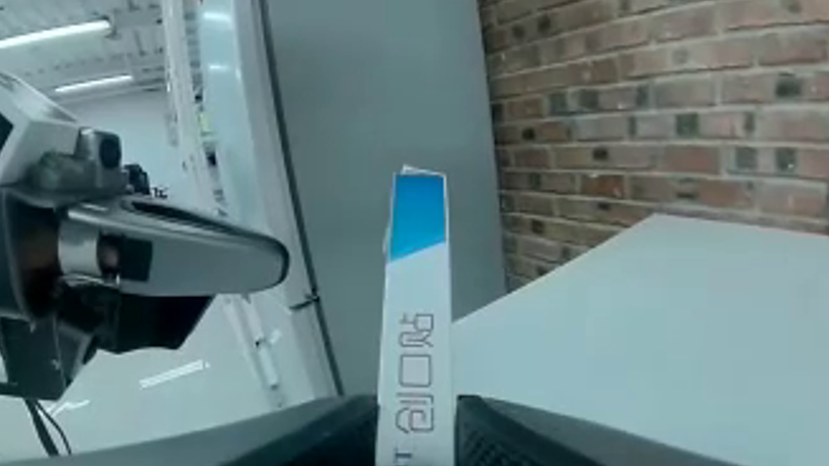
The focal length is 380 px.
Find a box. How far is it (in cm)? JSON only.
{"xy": [417, 393], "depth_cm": 10.3}
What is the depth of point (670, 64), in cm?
59.0
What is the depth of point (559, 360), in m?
0.319
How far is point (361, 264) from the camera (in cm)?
73.0
